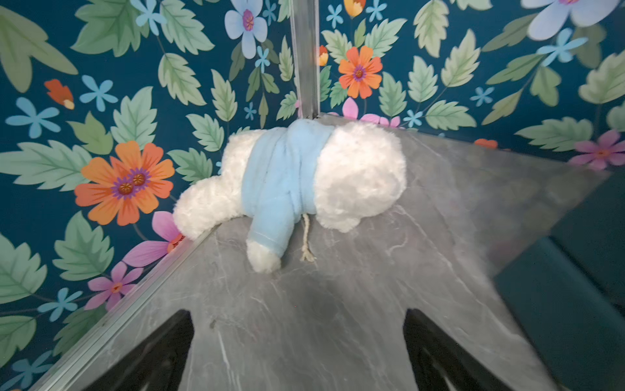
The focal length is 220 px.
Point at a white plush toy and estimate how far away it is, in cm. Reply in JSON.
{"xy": [330, 171], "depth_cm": 20.6}
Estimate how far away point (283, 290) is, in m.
0.233
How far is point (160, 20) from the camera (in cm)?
23.8
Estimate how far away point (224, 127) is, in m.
0.352
